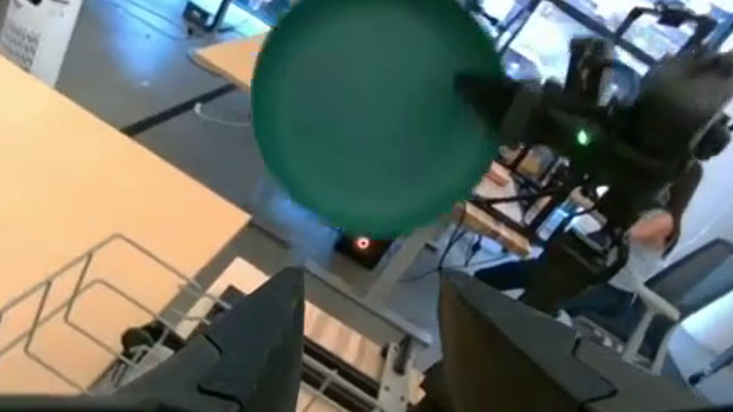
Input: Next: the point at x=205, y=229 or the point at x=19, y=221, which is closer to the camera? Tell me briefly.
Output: The point at x=19, y=221 is nearer the lens.
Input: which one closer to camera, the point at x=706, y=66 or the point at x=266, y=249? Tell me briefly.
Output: The point at x=706, y=66 is closer.
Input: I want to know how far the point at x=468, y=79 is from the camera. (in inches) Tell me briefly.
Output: Estimated at 21.4 inches.
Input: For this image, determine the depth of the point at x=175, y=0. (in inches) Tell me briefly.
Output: It's about 176.5 inches away.
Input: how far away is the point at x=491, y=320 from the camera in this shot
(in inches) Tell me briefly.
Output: The camera is 3.2 inches from the point at x=491, y=320.
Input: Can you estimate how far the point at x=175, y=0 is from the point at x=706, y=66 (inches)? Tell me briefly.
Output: Approximately 187.4 inches.
